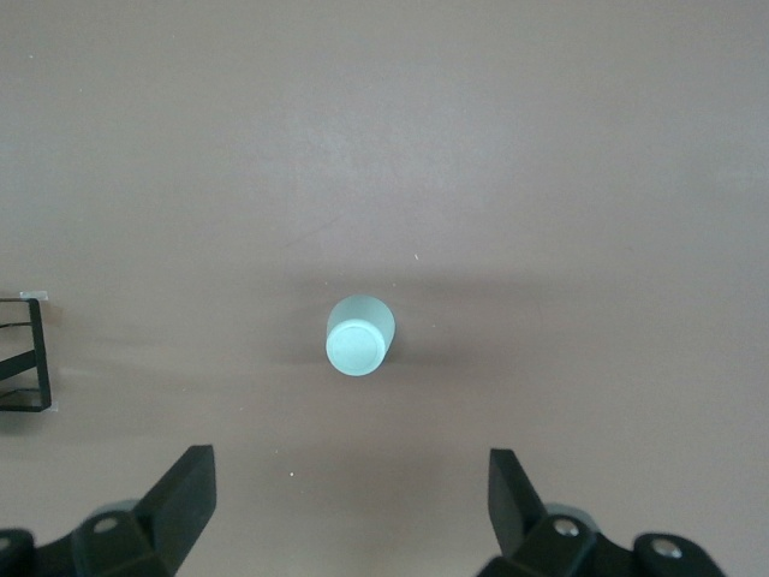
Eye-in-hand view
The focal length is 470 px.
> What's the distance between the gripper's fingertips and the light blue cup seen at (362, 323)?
28.0 centimeters.
